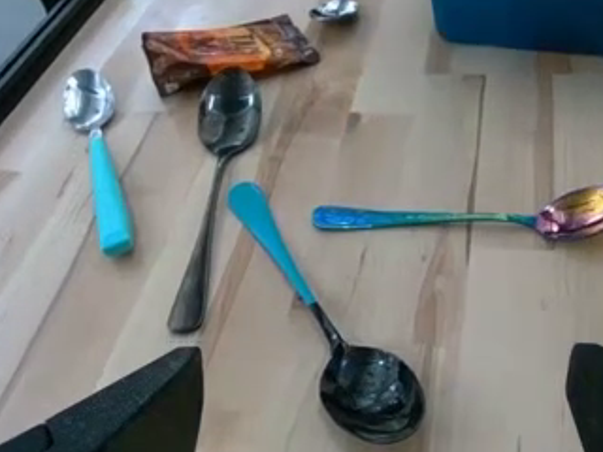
### Check: pixel (524, 351) nearer than 0.1 meters to camera?
no

### Check: pixel (127, 198) nearer than 0.21 meters to camera?
no

### Check: pixel (502, 157) nearer than 0.7 meters to camera?
yes

### Check: pixel (526, 387) nearer than 0.2 meters to camera?
no

### Check: pixel (347, 189) nearer than 0.92 meters to camera?
yes

